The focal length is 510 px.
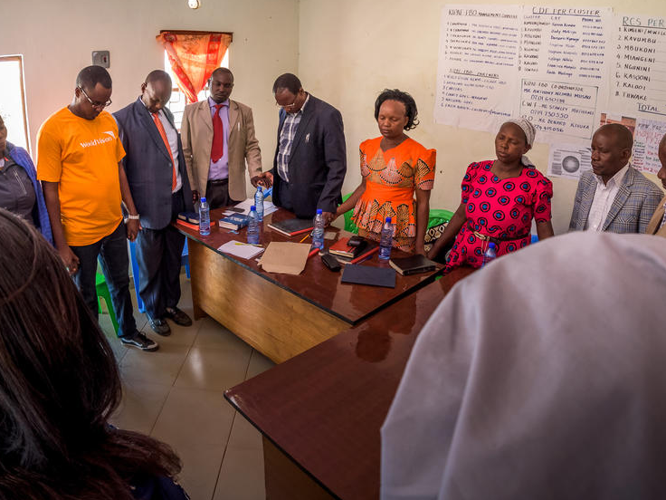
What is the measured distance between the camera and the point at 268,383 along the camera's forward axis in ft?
6.45

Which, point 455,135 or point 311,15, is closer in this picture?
point 455,135

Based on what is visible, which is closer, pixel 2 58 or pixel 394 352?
pixel 394 352

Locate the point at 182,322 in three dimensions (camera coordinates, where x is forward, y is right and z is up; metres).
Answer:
(4.08, -1.20, -0.58)

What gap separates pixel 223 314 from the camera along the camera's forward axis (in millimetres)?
3831

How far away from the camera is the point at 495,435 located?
466 millimetres

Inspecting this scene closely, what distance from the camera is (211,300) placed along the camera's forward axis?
393 cm

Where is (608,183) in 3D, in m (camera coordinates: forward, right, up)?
(3.25, 1.77, 0.43)

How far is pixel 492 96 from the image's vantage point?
4739mm

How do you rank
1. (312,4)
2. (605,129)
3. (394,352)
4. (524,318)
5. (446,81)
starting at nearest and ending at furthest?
(524,318), (394,352), (605,129), (446,81), (312,4)

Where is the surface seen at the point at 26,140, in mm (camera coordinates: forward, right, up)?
(4631, -2779, 992)

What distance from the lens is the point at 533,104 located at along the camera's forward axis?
4.48m

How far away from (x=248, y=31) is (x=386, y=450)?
6155 mm

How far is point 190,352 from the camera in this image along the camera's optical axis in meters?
3.75

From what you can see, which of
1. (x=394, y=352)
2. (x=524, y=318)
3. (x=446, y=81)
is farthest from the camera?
(x=446, y=81)

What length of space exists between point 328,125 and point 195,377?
220 centimetres

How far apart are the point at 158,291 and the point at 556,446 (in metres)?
3.85

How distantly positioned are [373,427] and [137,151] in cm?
276

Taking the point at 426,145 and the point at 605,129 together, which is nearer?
the point at 605,129

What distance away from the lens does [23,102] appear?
450 cm

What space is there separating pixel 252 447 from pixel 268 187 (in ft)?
7.69

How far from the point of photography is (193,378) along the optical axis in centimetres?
347

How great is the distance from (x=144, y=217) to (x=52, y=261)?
3097mm
